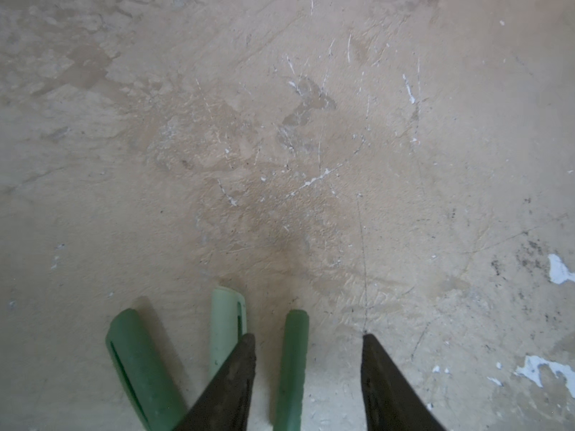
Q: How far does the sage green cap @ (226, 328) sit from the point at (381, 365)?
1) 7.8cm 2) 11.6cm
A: 1) 7.8cm
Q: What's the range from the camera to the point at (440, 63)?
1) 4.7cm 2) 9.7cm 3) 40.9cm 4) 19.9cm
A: 4) 19.9cm
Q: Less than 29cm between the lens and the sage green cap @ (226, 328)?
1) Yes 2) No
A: 1) Yes
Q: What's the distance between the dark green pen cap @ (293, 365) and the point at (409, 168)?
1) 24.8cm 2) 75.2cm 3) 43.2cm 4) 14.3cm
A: 4) 14.3cm
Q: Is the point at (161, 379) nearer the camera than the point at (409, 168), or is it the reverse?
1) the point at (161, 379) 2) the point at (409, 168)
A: 1) the point at (161, 379)
